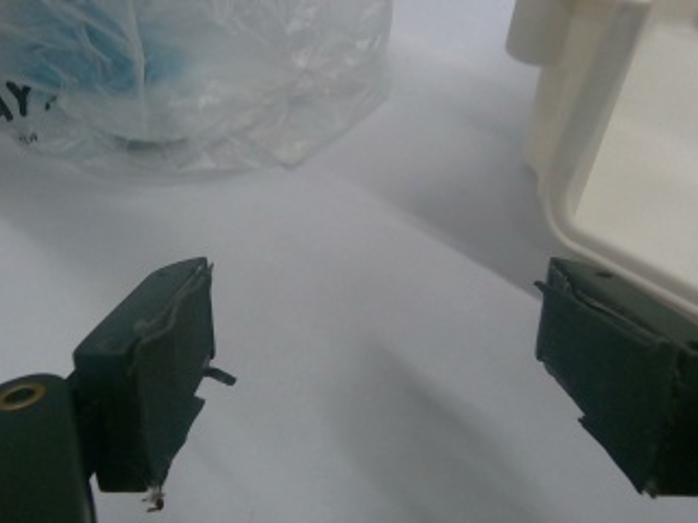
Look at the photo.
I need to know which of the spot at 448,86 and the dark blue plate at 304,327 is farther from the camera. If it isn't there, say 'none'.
none
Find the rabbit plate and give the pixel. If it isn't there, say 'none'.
none
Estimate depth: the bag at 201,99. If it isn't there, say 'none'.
17.7 centimetres
